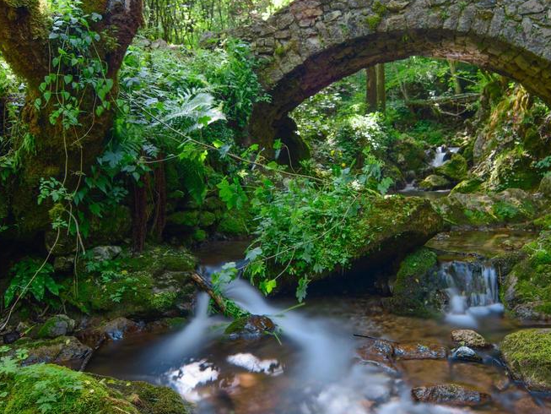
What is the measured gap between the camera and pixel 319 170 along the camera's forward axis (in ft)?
14.3

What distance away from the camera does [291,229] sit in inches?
136

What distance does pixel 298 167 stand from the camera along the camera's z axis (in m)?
8.14

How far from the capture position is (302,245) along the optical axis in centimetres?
342

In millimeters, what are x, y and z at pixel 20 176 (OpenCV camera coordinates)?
(-1878, -265, 3669)

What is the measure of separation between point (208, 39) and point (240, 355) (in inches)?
194

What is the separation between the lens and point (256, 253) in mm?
3258

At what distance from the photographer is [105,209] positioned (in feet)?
13.7

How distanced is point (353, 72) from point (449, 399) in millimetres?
5752

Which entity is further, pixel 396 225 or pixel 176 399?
pixel 396 225

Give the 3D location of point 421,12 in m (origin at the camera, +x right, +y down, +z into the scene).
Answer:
(2.03, -2.68, 5.77)

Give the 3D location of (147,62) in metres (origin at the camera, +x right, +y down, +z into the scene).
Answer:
(-1.31, -1.54, 4.82)

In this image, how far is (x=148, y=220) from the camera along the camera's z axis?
4726 mm

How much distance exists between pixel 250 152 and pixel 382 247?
1656mm

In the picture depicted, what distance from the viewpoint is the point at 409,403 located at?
9.12 feet

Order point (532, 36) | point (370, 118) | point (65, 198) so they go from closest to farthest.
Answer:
point (65, 198) → point (532, 36) → point (370, 118)

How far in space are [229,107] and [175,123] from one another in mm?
2213

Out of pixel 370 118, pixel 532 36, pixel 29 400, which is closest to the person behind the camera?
pixel 29 400

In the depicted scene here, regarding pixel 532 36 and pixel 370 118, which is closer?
pixel 532 36

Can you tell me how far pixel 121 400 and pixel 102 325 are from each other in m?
1.31

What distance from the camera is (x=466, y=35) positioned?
5.79 meters

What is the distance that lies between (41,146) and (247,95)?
10.5 feet

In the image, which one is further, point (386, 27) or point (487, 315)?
point (386, 27)
